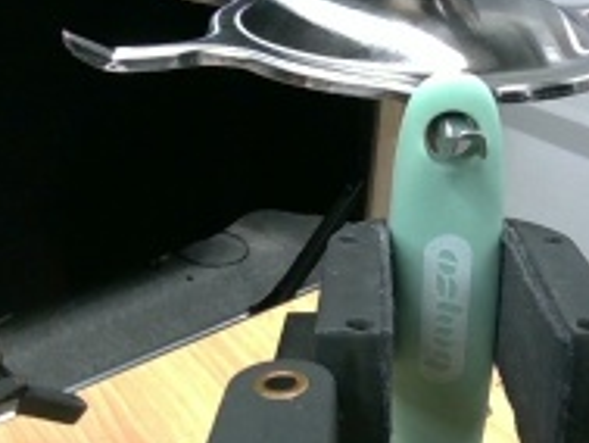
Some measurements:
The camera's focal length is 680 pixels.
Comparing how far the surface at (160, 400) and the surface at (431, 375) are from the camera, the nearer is the surface at (431, 375).
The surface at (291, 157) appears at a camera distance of seven feet.
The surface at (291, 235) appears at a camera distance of seven feet.
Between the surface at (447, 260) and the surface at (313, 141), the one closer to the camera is the surface at (447, 260).
